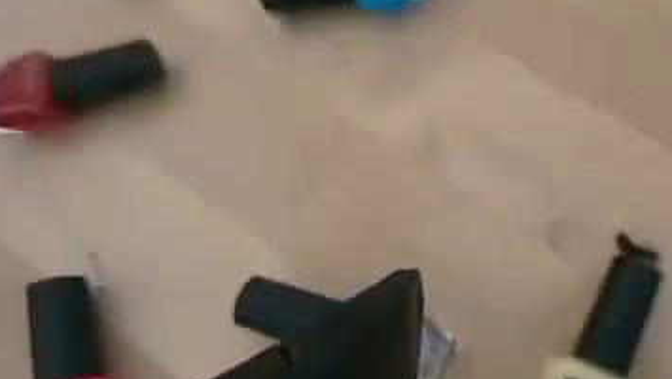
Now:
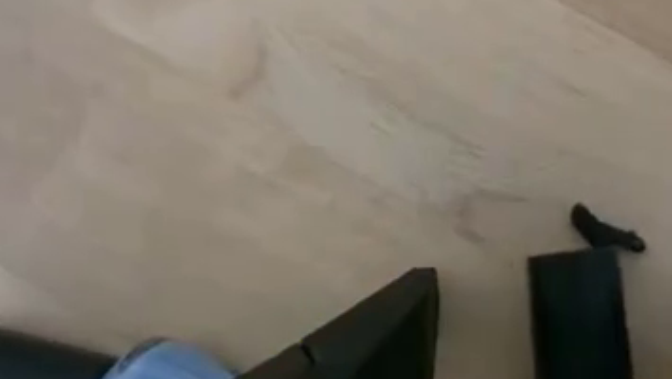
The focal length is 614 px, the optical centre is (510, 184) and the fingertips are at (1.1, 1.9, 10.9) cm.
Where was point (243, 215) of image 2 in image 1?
[422, 227]
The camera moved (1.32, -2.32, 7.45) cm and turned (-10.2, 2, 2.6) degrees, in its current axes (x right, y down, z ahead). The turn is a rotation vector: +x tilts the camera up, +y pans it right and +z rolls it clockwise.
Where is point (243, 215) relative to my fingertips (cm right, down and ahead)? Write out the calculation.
Same point in image 1: (422, 227)
Lens distortion: small
Corrected for the turn = (422, 227) rotated by (10.2, -2, -2.6) degrees = (399, 122)
Parallax in x = 399 - 243 = 156 px
Pixels from centre = 399 - 510 = -111 px
Depth = (focal length × move right - pixels from centre × move ahead) / parallax = (614 × 1.32 - (-111) × 7.45) / 156 = (810.48 - (-826.95)) / 156 = 1637.43 / 156 = 10.5 cm
Right of the camera = (x - centre x) × depth / focal length = (243 - 510) × 10.5 / 614 = -4.6 cm
Down from the camera = (y - centre y) × depth / focal length = (215 - 184) × 10.5 / 614 = 0.5 cm
From the fingertips = (right, down, depth) - fingertips = (-4.6, 0.5, 10.5) - (1.1, 1.9, 10.9) = (-5.7, -1.4, -0.4) cm
Would closing now pinch that exact spot? no
